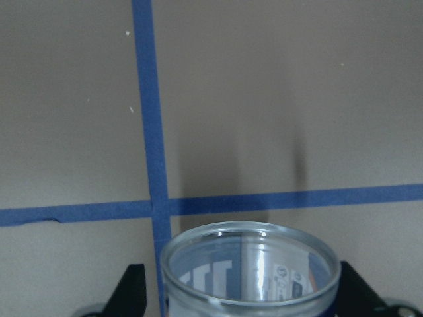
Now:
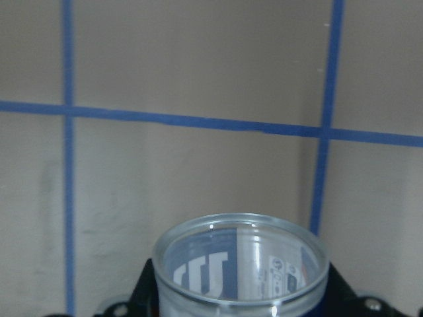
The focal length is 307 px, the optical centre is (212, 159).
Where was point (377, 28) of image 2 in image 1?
[207, 32]
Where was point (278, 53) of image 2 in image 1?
[57, 92]
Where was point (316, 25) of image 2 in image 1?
[109, 39]
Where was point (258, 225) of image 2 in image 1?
moved
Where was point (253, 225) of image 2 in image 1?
moved
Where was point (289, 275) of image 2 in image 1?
moved
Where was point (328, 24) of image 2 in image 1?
[127, 36]
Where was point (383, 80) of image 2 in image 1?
[234, 112]
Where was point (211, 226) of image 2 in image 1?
moved
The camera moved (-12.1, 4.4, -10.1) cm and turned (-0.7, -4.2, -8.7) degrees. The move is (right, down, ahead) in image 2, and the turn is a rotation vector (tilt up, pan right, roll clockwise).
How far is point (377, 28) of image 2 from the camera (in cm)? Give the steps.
Match in image 1: (207, 32)
Lens distortion: small
With the camera's turn undone = (207, 32) rotated by (0.7, 4.2, 8.7) degrees = (249, 30)
Parallax in x = 249 − 377 = -128 px
Pixels from centre = 249 − 212 = 37 px
Depth = (focal length × move right − pixels from centre × move ahead) ÷ parallax = (307 × (-12.1) − 37 × (-10.1)) ÷ (-128) = (-3714.7 − (-373.7)) ÷ (-128) = -3341 ÷ (-128) = 26.1 cm
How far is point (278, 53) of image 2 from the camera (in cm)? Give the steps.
Match in image 1: (57, 92)
Lens distortion: small
With the camera's turn undone = (57, 92) rotated by (0.7, 4.2, 8.7) degrees = (95, 70)
Parallax in x = 95 − 278 = -183 px
Pixels from centre = 95 − 212 = -117 px
Depth = (focal length × move right − pixels from centre × move ahead) ÷ parallax = (307 × (-12.1) − (-117) × (-10.1)) ÷ (-183) = (-3714.7 − 1181.7) ÷ (-183) = -4896.4 ÷ (-183) = 26.8 cm
